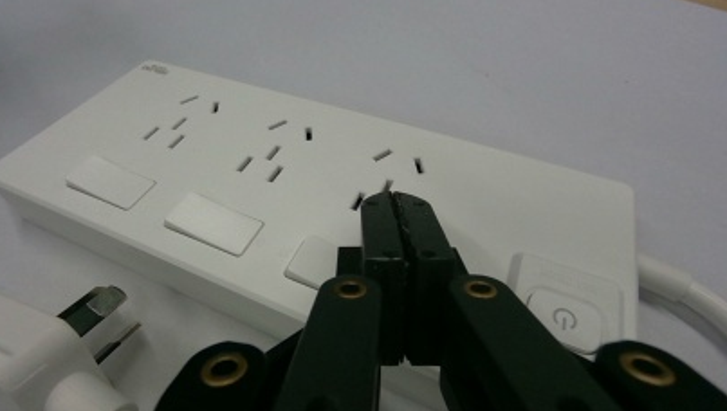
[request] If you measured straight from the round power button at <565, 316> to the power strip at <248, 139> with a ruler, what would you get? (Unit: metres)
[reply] Roughly 0.118 m in a straight line.
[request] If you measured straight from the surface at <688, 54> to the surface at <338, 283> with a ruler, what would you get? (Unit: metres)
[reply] Roughly 0.266 m in a straight line.
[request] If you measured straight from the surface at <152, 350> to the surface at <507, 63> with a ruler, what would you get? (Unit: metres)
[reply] Roughly 0.219 m in a straight line.
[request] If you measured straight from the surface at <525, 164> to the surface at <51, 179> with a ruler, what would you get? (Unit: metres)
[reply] Roughly 0.166 m in a straight line.
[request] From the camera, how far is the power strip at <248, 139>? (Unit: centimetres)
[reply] Depth: 14.7 cm.
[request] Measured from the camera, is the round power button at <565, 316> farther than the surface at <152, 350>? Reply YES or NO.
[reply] NO.
